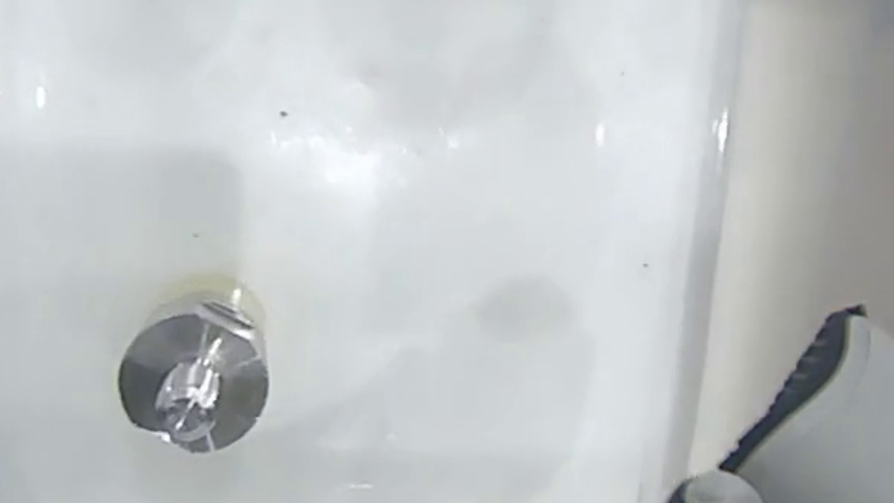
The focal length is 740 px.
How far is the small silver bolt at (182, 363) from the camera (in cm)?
12.0
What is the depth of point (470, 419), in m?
0.179
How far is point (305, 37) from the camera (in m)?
0.159
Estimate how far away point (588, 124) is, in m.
0.169
